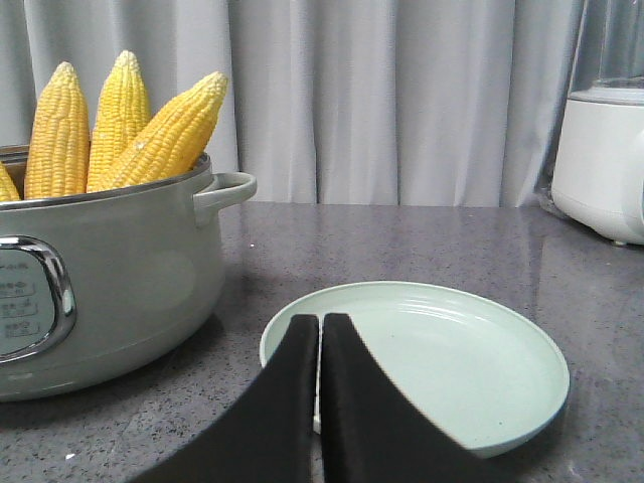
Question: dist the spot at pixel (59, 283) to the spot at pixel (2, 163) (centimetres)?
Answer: about 17.7cm

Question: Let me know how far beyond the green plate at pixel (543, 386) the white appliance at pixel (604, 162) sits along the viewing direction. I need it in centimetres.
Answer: about 27.9cm

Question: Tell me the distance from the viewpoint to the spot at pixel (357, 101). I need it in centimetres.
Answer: about 74.8cm

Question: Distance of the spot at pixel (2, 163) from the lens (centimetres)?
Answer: about 39.6cm

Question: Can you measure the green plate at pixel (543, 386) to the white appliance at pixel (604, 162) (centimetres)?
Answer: about 38.1cm

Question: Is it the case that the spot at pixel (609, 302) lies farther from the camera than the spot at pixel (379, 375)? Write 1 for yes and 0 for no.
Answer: 1

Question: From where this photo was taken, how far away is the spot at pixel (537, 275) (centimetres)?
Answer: about 52.0cm

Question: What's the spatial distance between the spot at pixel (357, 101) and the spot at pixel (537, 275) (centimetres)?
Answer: about 37.1cm

